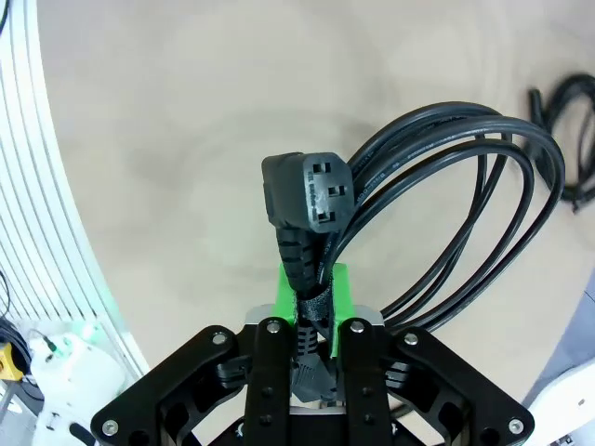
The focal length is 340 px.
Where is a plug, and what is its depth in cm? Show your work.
Location: (309, 186)
Opposite edges: (308, 154), (308, 230)
Apparent span = 230 − 154 = 76 px
True span ≈ 2.2 cm
Distance = focal length × true span ÷ apparent span = 340 × 2.2 ÷ 76 = 9.8 cm
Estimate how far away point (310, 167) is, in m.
0.09
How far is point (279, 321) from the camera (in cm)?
11.3
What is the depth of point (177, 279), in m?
0.29
